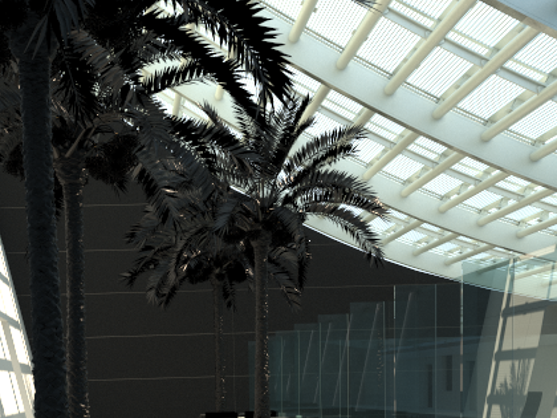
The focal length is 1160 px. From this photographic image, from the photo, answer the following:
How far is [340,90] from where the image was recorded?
22026 mm

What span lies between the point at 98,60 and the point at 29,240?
8.51 feet

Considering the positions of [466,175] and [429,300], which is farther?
[466,175]

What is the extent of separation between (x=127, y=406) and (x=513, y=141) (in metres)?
15.2

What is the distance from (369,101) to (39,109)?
1328 centimetres

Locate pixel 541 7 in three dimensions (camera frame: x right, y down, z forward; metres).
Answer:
(3.24, -2.38, 16.10)

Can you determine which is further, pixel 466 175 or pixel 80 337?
pixel 466 175

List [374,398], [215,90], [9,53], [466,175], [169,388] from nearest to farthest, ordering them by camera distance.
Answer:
[9,53] → [374,398] → [466,175] → [215,90] → [169,388]

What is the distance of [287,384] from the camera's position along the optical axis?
25.6 m

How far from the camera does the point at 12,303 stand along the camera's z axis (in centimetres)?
3105

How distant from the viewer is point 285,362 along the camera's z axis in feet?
84.0

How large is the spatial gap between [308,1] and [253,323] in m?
15.3

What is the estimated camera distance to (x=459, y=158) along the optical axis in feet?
77.7

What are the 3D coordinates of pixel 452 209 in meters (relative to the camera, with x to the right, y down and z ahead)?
(3.99, 0.07, 28.22)

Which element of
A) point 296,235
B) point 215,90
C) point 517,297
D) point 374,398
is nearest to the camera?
point 517,297

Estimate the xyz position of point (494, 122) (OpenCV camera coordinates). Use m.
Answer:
(3.79, -1.41, 22.28)

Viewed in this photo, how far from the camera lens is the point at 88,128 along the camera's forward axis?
14923 mm

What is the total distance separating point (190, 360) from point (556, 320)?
23629mm

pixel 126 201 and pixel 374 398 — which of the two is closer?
pixel 374 398

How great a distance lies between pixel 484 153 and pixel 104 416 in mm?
15347

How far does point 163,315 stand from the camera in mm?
33590

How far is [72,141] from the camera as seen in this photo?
50.3ft

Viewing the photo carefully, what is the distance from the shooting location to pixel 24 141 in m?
9.19
